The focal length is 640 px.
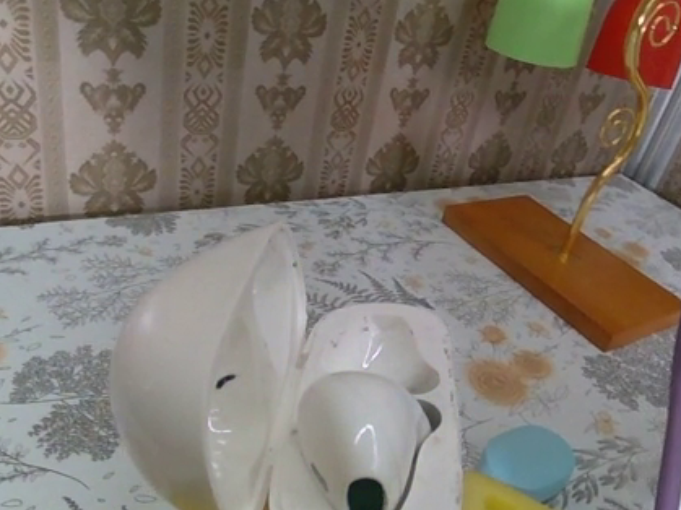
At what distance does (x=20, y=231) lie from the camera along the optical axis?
1.600 feet

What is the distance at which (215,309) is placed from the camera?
2.60 inches

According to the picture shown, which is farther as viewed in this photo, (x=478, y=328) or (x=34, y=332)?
(x=478, y=328)

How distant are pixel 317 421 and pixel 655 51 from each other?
58.6cm

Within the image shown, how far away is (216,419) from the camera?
64mm

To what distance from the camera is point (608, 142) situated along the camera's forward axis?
84.4 cm

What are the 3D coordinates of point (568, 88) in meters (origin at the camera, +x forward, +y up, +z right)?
(0.748, 0.197, 0.270)

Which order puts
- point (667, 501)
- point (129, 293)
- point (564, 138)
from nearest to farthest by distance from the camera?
point (667, 501) < point (129, 293) < point (564, 138)

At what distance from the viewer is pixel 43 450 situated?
327 millimetres

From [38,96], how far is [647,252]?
1.958 ft

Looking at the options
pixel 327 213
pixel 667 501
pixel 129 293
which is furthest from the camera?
pixel 327 213

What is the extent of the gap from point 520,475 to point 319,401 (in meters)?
0.308

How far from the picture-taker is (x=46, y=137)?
489 millimetres

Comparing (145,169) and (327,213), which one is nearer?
(145,169)

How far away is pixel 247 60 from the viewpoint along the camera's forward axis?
21.13 inches

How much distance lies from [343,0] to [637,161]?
539 millimetres

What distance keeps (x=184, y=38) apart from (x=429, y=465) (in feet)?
1.615

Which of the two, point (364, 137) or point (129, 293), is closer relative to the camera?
point (129, 293)

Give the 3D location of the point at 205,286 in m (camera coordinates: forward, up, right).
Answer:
(0.069, -0.003, -0.015)

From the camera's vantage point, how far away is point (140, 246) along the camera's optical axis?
50.1cm

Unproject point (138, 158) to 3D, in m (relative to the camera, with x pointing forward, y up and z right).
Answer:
(0.534, 0.080, -0.167)

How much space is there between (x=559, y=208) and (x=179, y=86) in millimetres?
441

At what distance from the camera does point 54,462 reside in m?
0.323
